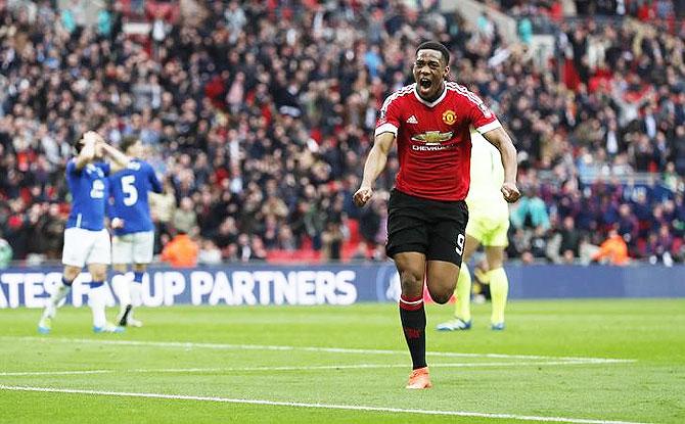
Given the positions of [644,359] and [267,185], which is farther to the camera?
[267,185]

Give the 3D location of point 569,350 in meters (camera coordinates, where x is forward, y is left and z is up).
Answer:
(15.55, -2.28, -1.40)

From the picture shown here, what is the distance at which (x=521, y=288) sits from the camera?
31.9m

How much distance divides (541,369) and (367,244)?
20.0 m

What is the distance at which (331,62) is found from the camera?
36.8m

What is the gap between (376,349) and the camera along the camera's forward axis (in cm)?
1574

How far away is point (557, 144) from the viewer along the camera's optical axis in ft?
124

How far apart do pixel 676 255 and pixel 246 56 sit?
10.8 metres

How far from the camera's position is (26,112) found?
3145 cm

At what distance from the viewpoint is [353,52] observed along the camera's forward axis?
3744cm

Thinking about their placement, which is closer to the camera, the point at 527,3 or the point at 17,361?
the point at 17,361

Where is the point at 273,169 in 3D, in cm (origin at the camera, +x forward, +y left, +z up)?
(3272, 146, 91)

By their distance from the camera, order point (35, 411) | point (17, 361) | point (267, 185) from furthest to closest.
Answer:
point (267, 185), point (17, 361), point (35, 411)

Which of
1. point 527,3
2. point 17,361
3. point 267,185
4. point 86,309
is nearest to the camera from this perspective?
point 17,361

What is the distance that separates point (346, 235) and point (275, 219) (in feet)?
5.72

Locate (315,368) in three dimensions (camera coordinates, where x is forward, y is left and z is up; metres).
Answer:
(13.22, 0.23, -1.33)

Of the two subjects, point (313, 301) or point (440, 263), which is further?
point (313, 301)

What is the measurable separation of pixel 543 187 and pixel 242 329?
16396 mm

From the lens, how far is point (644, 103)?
134ft

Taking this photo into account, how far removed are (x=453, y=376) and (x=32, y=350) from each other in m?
5.08

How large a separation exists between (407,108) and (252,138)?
22205 millimetres

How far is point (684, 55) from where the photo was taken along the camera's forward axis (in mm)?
43812

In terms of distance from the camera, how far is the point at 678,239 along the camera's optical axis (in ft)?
116
